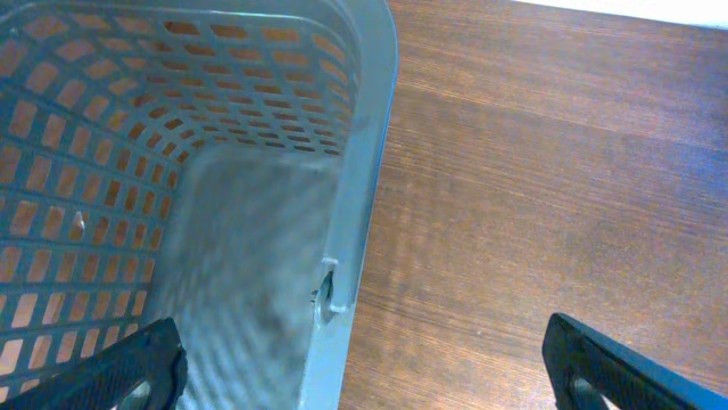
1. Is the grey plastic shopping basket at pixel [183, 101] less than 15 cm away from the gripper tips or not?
nope
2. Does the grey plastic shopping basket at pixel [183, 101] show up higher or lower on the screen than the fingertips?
higher
